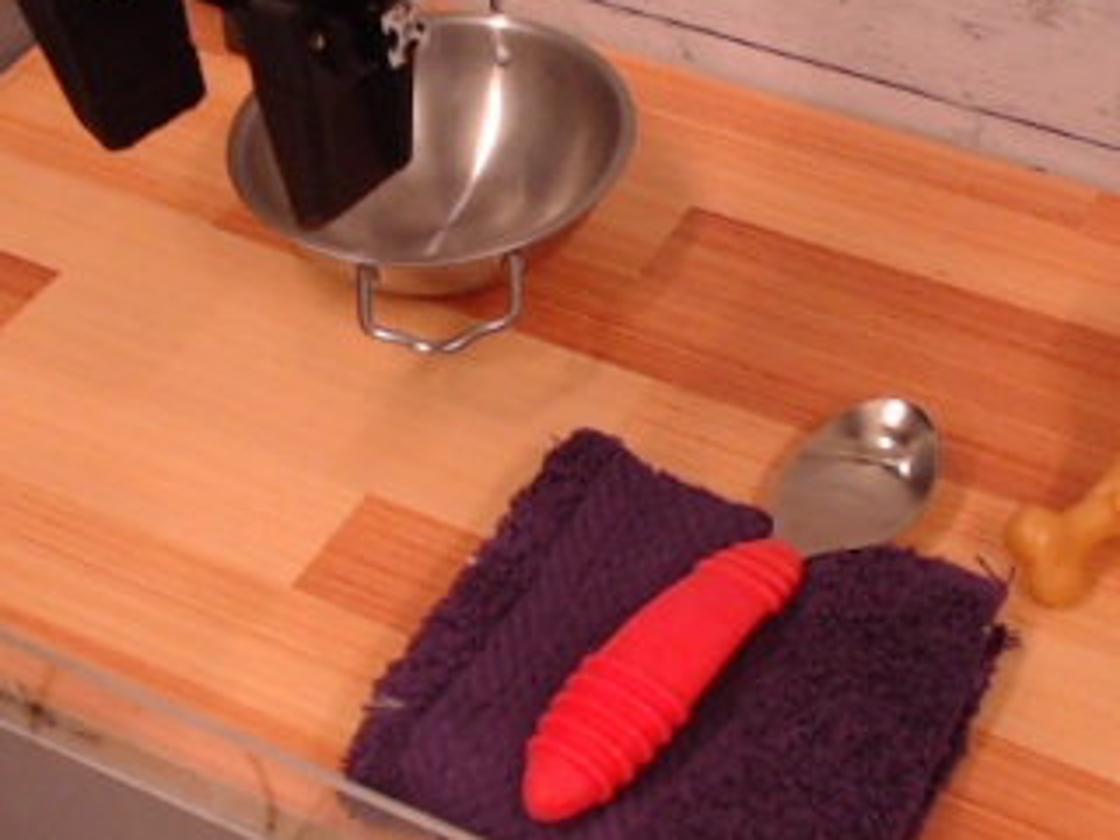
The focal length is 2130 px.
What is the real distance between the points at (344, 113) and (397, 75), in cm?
1.2
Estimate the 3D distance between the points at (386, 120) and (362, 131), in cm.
0.6
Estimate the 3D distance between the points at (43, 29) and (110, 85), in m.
0.017
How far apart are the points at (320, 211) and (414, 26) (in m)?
0.042
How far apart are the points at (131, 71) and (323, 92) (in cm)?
7.0
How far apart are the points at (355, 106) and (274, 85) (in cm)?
2.2
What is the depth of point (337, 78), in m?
0.365
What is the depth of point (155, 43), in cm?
41.7
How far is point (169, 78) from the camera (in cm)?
42.4
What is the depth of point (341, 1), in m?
0.357
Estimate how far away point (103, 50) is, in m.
0.407
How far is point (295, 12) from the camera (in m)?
0.352
